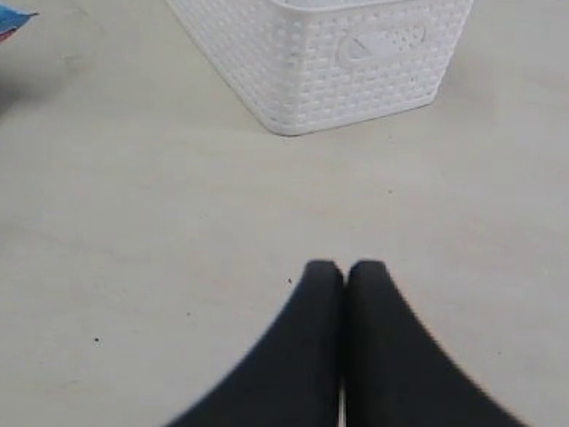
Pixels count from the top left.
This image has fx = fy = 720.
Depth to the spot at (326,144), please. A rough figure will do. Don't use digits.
forty-three centimetres
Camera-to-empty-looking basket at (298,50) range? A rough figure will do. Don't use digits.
thirty-eight centimetres
